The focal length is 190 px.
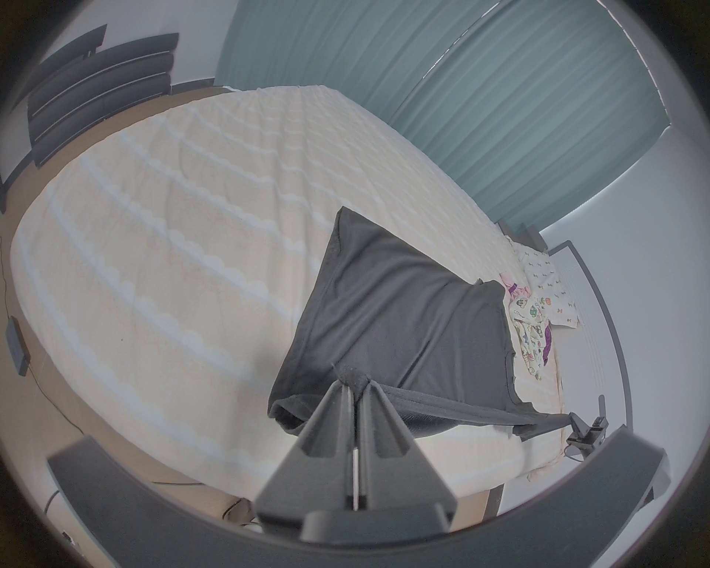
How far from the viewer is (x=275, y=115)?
371 mm

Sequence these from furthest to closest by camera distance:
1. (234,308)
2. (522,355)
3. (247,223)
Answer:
(522,355) → (247,223) → (234,308)

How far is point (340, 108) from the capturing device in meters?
0.657

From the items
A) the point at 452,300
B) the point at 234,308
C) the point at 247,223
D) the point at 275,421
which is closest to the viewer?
the point at 275,421

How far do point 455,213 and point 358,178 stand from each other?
49.3 centimetres

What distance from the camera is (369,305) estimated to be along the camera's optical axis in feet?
0.836

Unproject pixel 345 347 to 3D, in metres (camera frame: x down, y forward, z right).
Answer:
(0.070, 0.207, -0.010)

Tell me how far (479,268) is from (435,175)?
54.9 centimetres

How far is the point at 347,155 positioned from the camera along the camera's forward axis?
1.449 feet

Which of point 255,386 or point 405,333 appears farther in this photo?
point 405,333

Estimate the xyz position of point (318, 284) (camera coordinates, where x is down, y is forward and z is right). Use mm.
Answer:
(1, 232, -43)

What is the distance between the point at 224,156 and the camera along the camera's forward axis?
0.809 ft

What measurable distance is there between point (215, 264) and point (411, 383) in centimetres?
27.5

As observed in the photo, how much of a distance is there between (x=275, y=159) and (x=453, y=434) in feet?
1.811

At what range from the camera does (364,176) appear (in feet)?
1.394

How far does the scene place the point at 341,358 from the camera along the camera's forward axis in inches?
7.88

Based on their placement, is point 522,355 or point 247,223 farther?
point 522,355

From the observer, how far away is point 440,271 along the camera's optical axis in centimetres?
40.0

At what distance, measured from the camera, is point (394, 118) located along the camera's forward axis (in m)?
1.108

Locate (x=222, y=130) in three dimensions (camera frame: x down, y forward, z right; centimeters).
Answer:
(-30.0, 26.7, -25.8)

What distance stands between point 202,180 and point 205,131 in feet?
0.524

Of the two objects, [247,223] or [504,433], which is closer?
[247,223]

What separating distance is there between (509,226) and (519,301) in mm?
1431
